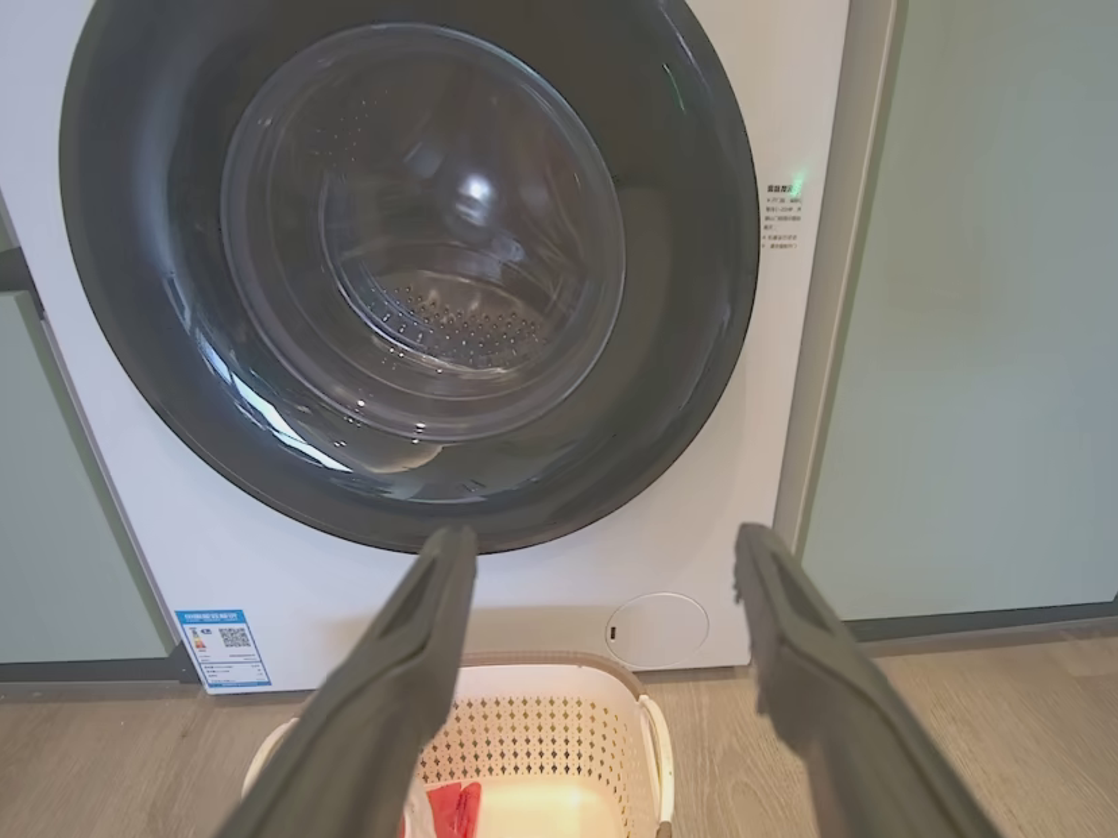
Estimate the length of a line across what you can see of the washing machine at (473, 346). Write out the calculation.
Real span ~ 58.4 cm
Edges: (54, 346), (797, 346)
Span in pixels = 797 - 54 = 743 px
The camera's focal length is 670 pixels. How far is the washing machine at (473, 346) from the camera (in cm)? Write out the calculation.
Distance from the camera = focal length * real span / span in pixels = 670 * 58.4 / 743 = 52.7 cm
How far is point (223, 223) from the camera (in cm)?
48.2
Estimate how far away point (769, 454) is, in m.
0.603
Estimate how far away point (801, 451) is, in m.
0.617
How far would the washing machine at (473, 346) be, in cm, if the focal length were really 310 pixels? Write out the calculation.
Distance from the camera = focal length * real span / span in pixels = 310 * 58.4 / 743 = 24.4 cm
